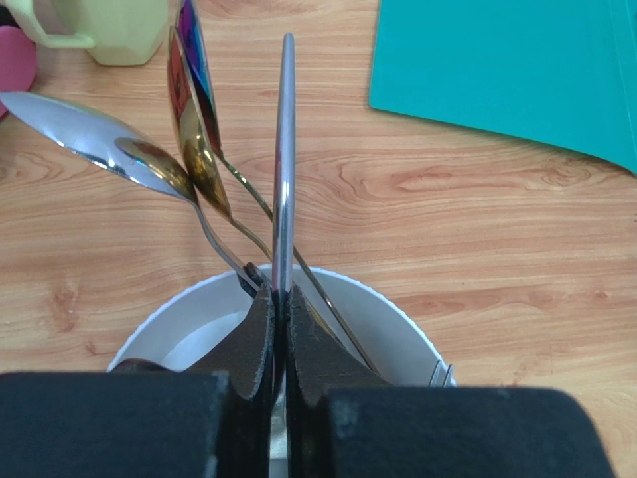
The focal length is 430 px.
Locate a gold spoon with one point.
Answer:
[197,159]

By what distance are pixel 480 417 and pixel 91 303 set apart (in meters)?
0.27

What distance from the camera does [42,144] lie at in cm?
28.2

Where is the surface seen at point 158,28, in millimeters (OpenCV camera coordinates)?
(-116, -152, 302)

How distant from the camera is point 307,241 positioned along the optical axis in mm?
297

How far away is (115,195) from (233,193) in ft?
0.26

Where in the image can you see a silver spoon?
(67, 127)

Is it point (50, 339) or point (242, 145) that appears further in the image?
point (242, 145)

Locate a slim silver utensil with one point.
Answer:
(284, 149)

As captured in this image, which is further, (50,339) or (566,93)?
(566,93)

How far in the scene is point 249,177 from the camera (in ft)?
1.00

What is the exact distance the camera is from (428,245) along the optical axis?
0.32 m

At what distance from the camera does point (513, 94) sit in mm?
381

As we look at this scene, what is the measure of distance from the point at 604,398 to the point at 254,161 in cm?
28.7

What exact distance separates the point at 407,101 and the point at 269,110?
112mm

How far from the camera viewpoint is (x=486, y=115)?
36.5cm

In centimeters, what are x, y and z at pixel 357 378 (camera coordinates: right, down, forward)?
(0.7, 2.5, 7.7)

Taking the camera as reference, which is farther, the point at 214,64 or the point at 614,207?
the point at 614,207

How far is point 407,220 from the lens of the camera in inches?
12.63

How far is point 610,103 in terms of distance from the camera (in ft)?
1.32
